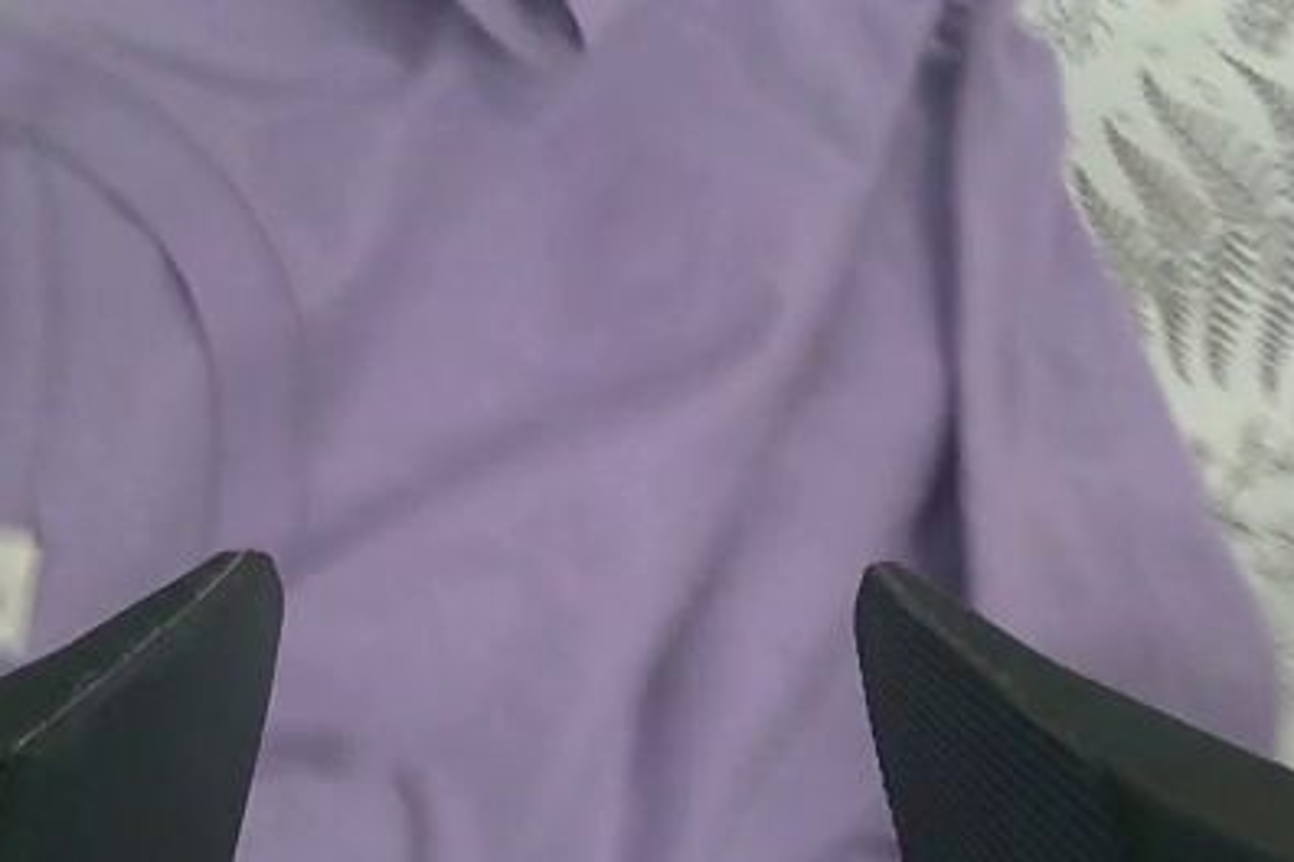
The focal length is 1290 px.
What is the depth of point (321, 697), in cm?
29.5
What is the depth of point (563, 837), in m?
0.308
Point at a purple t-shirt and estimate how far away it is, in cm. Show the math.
Pixel: (498, 174)
Endpoints: (37, 603), (1136, 338)
Size in the image = sqrt((1136 - 37)**2 + (603 - 338)**2) = 1130 px
Actual size ~ 29.2 cm
Distance from the camera = focal length * actual size / size in the image = 1290 * 29.2 / 1130 = 33.3 cm
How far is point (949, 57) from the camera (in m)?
0.346
